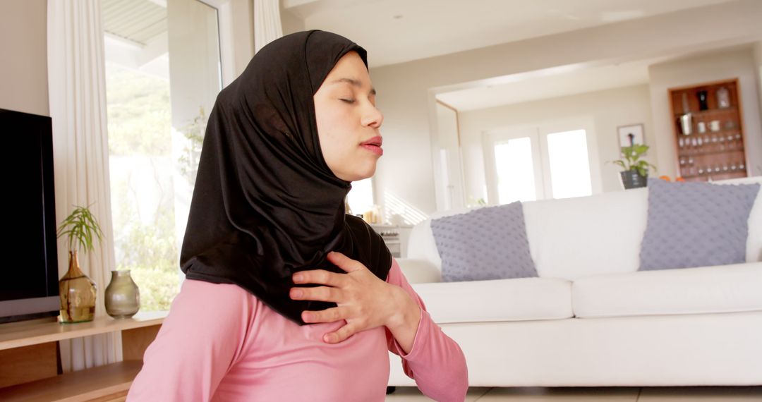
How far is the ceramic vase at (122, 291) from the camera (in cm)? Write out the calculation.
Endpoints: (122, 269), (122, 318)
Real size ~ 20.2 cm
Size in the image = 318 - 269 = 49 px
Focal length ~ 640 px
Depth = focal length * real size / size in the image = 640 * 20.2 / 49 = 263.8 cm
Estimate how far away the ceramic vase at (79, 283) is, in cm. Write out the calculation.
Endpoints: (75, 250), (72, 323)
Real size ~ 29.2 cm
Size in the image = sqrt((75 - 72)**2 + (323 - 250)**2) = 73 px
Depth = focal length * real size / size in the image = 640 * 29.2 / 73 = 256.0 cm
